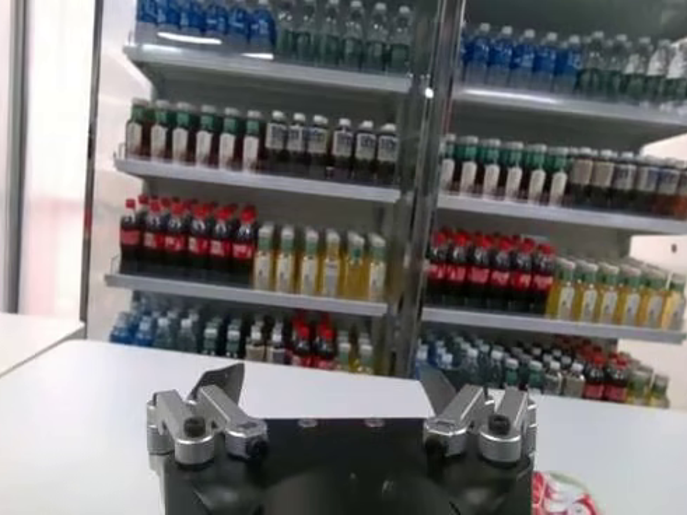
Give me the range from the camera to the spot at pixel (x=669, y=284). About 159 centimeters
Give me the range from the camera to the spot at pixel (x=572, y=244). About 189 centimeters
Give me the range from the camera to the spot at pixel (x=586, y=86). About 157 centimeters
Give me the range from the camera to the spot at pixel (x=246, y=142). About 143 centimeters
